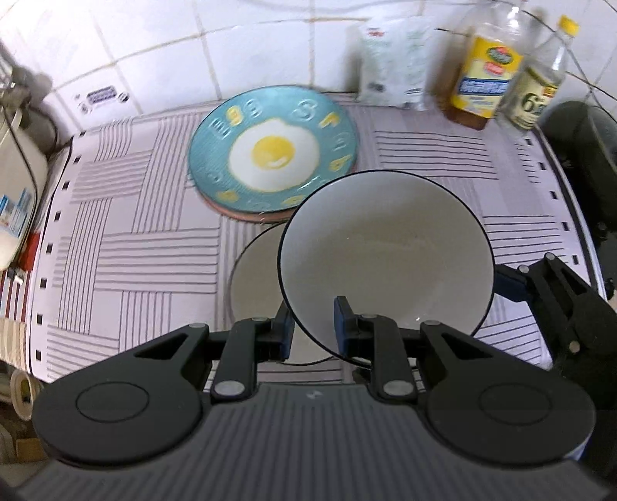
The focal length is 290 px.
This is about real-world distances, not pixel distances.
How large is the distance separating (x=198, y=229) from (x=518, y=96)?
1.681 feet

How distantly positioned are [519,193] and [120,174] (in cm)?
60.5

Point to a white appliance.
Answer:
(16,185)

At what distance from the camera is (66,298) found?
0.279 metres

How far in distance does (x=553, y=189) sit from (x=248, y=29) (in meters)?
0.536

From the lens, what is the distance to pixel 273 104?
0.343 m

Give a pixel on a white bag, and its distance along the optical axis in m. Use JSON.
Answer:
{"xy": [393, 61], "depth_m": 0.310}

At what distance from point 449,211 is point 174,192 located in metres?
0.319

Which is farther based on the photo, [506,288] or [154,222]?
[154,222]

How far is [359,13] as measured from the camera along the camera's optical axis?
0.261 m

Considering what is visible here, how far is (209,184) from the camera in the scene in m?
0.301

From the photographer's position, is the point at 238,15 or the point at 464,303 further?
the point at 238,15

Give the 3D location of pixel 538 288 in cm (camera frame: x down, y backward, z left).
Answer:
(3.0, -15.6, -16.3)

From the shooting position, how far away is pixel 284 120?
0.343 meters

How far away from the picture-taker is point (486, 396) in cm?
5.2

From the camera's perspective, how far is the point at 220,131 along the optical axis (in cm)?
32.9

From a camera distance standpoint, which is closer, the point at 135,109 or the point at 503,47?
the point at 503,47

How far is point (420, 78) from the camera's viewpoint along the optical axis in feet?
1.080

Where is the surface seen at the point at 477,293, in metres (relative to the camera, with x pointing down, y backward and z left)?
(0.027, -0.145, -0.097)
